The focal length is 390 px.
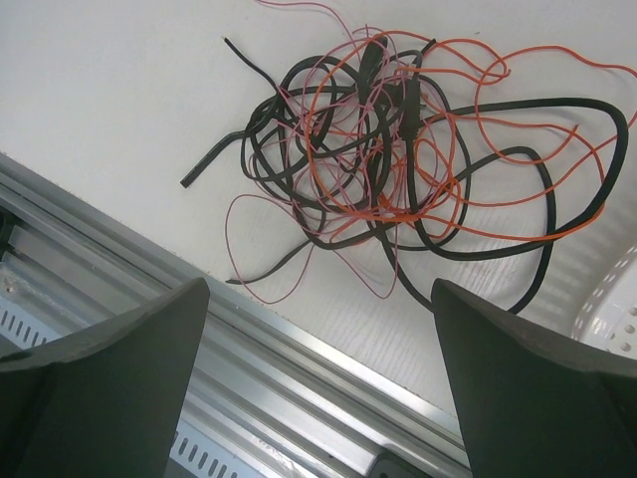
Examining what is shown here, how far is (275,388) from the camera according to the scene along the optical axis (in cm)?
32.4

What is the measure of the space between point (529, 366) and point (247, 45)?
1.067 ft

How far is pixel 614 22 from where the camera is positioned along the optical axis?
258mm

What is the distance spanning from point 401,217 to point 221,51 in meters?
0.21

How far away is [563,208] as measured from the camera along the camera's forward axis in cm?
26.8

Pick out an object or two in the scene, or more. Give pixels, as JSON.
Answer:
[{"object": "cables", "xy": [398, 149]}]

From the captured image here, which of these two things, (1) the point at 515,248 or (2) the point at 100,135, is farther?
(2) the point at 100,135

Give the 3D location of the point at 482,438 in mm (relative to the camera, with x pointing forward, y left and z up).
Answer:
(104, -44, -53)

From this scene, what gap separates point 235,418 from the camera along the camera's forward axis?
0.33m

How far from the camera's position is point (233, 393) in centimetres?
33.3

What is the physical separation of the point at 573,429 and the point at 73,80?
0.45 m

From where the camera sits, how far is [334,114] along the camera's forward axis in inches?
11.88

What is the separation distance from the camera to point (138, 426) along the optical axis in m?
0.10

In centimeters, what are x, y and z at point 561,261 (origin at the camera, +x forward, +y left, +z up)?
(26.9, -16.9, -1.2)

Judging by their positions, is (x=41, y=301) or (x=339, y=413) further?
(x=41, y=301)

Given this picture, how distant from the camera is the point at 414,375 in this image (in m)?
0.30

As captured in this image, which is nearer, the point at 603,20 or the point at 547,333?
the point at 547,333

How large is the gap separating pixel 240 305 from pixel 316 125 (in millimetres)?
160
